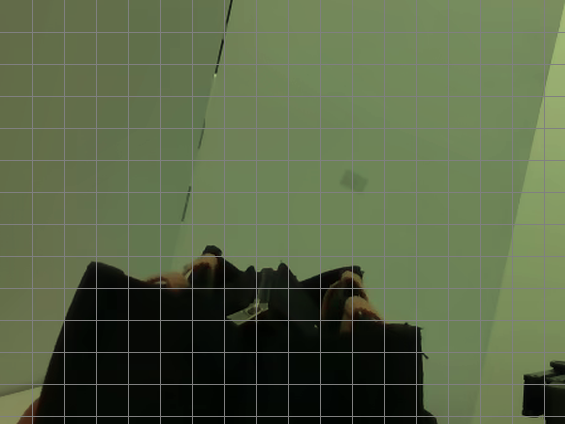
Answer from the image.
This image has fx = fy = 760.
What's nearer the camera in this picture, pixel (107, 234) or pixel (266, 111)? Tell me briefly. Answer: Closer: pixel (107, 234)
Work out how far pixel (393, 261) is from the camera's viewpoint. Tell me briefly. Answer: 941 mm.
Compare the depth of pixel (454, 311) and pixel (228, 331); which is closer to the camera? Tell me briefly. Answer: Pixel (228, 331), by the look of it.
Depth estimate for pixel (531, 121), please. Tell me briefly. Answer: 915 mm, roughly.
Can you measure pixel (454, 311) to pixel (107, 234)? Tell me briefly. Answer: Just about 418 mm.
